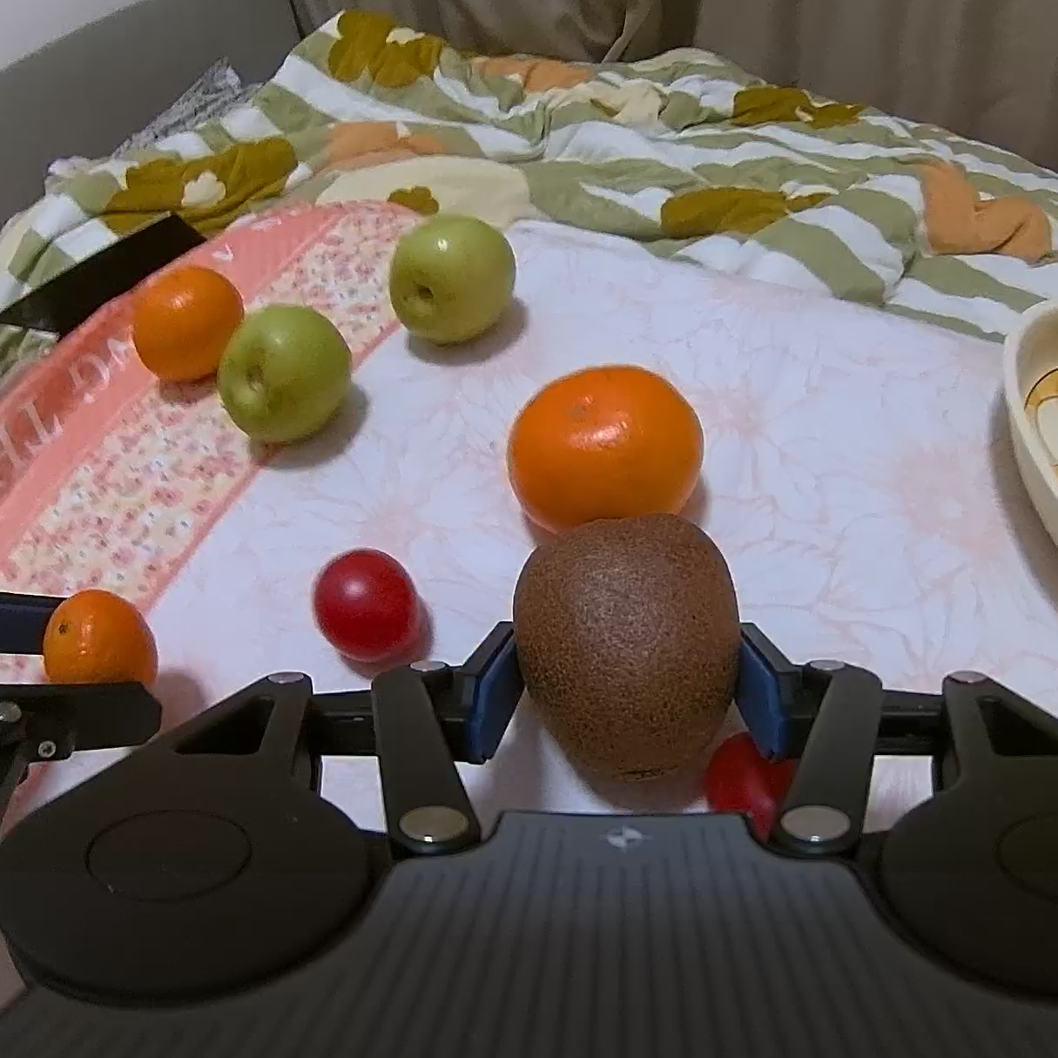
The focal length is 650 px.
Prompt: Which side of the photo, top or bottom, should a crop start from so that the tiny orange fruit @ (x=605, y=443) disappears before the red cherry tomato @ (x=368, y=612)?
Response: top

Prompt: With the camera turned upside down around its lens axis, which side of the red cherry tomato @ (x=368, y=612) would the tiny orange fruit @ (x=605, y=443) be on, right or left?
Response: left

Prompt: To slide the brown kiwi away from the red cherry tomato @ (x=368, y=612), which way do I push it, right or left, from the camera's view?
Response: right

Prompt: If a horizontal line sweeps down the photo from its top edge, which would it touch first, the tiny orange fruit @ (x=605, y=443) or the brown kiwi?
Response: the tiny orange fruit

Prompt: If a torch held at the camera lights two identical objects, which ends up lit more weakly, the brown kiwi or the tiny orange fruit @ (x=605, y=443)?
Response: the tiny orange fruit

